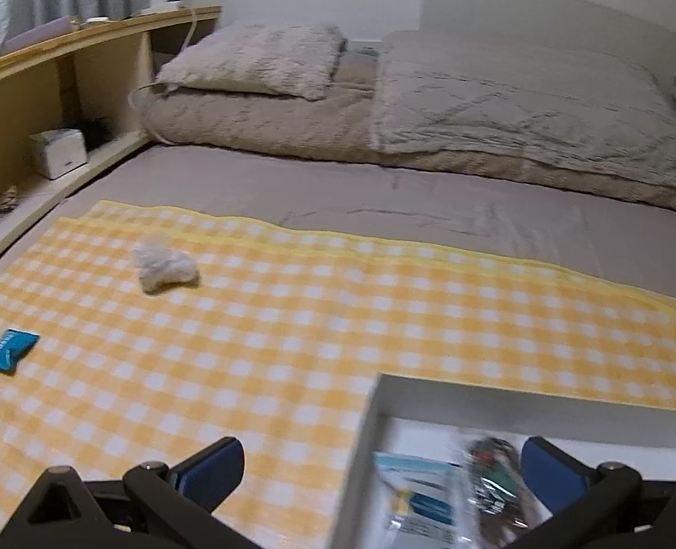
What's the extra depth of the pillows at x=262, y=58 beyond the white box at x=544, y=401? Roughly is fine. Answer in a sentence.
The pillows at x=262, y=58 is farther from the camera than the white box at x=544, y=401 by 51 cm.
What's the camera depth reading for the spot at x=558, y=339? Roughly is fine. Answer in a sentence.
The spot at x=558, y=339 has a depth from the camera of 40 cm.
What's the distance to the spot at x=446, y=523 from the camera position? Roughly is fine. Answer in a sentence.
The distance between the lens and the spot at x=446, y=523 is 25 cm.
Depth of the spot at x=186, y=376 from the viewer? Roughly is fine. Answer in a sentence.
The distance from the camera to the spot at x=186, y=376 is 38 cm.
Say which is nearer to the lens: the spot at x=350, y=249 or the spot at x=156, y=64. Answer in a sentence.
Between the spot at x=350, y=249 and the spot at x=156, y=64, the one that comes first in depth is the spot at x=350, y=249.
